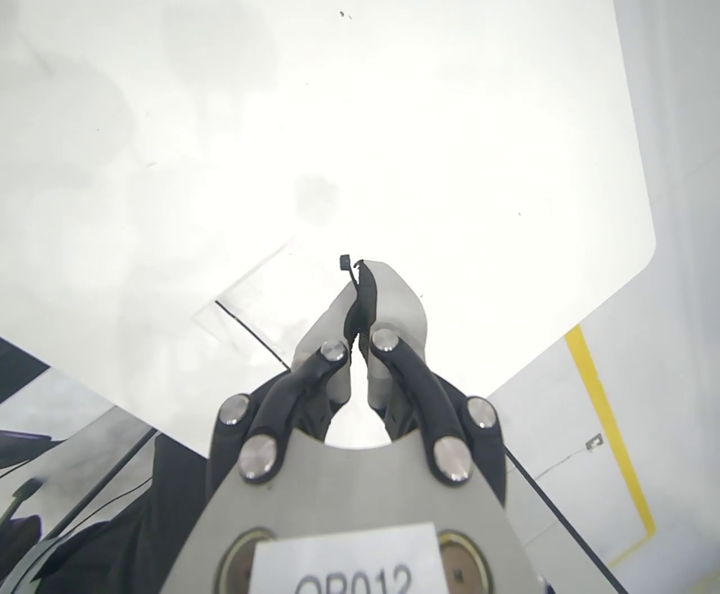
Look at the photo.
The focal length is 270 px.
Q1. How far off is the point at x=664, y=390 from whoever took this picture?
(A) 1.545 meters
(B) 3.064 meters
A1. (A)

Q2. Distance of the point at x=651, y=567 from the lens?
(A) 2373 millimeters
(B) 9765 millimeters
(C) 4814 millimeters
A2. (A)

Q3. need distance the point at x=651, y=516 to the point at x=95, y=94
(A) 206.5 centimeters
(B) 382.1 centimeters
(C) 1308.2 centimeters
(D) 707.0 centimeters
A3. (B)

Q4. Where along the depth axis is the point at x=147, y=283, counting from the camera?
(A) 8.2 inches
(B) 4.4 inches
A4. (A)

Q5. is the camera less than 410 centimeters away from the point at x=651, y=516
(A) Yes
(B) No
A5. (A)

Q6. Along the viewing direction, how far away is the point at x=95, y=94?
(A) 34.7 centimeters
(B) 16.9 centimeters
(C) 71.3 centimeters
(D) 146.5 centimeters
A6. (B)

